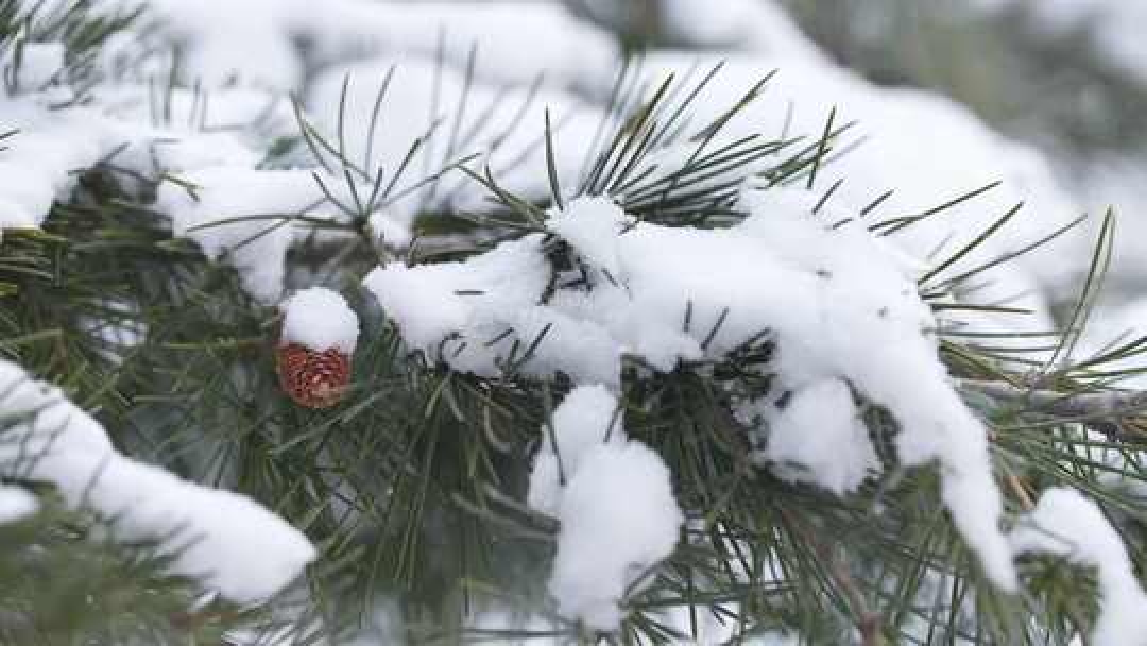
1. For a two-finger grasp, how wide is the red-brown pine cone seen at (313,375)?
28 millimeters
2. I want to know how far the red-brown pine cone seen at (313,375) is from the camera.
769 millimeters
